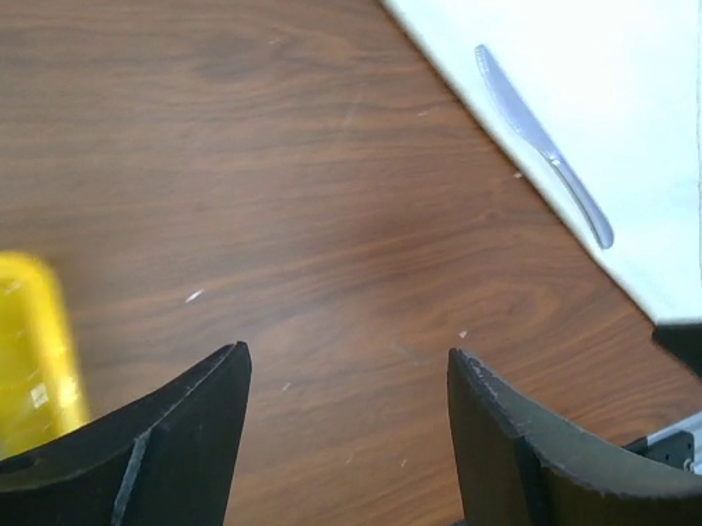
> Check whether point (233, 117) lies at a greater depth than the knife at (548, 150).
nope
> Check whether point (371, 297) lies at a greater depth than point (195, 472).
yep
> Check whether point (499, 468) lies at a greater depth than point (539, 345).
nope
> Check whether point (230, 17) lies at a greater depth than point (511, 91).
nope
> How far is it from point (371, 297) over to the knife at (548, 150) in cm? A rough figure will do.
That's roughly 21 cm.
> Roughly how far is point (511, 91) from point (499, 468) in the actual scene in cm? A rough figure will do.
I get 40 cm.
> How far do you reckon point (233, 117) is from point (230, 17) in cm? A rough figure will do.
Close to 6 cm.
